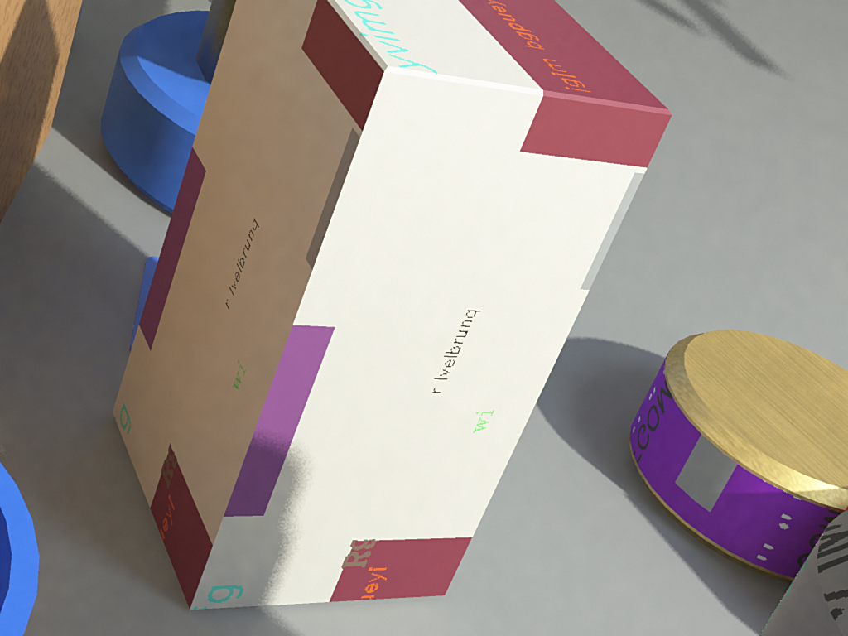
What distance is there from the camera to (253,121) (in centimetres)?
31.6

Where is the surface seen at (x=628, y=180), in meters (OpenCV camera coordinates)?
(0.042, -0.028, 0.309)

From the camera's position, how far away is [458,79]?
0.908 ft

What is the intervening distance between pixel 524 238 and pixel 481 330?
0.92 inches

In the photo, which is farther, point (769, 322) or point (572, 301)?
point (769, 322)

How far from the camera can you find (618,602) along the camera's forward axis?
0.391 meters

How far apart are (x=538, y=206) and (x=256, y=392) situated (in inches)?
2.72

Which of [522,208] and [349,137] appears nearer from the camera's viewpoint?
[349,137]

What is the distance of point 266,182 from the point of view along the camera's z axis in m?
0.309

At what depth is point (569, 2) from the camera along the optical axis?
2.712 ft

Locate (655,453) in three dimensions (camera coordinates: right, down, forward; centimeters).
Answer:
(6.7, 3.9, 43.3)

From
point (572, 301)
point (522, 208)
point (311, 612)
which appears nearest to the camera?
point (522, 208)

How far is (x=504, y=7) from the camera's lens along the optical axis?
322 mm

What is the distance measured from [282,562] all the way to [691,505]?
137 millimetres

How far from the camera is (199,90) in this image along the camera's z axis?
0.480 m

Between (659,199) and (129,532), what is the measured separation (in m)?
0.344

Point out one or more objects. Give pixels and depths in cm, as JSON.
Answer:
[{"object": "box", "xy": [370, 286], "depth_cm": 29.8}]

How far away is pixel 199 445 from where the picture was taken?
333mm
